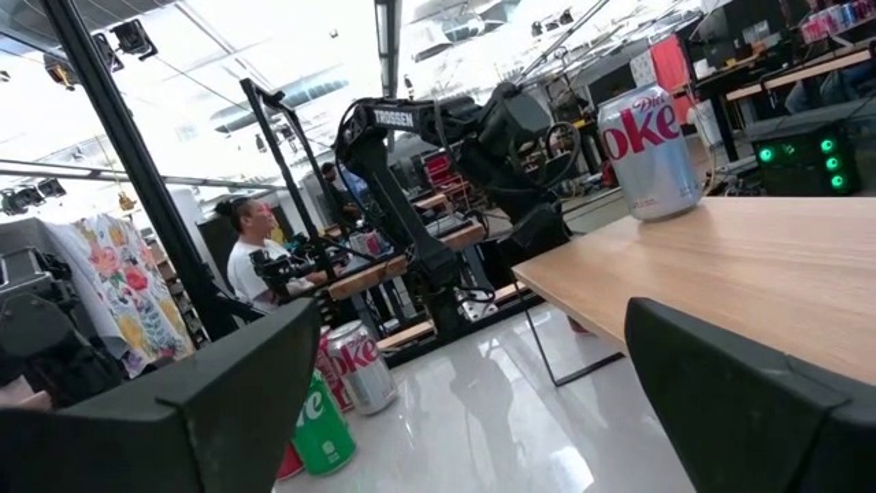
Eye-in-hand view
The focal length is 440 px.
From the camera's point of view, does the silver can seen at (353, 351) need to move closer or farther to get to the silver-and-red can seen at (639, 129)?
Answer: closer
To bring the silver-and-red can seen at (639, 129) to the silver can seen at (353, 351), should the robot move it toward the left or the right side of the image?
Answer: left
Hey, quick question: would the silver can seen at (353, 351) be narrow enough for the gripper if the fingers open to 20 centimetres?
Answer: Yep
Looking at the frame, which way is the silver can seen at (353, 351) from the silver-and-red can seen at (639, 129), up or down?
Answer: down
